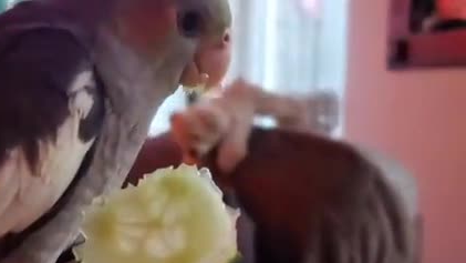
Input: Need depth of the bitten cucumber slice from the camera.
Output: 18.3in.
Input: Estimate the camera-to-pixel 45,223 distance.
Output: 18.8in.
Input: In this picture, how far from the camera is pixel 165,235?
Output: 18.3in.
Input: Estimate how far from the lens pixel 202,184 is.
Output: 18.5in.
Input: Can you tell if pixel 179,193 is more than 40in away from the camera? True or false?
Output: False.
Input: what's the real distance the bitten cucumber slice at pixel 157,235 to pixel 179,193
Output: 0.5in.
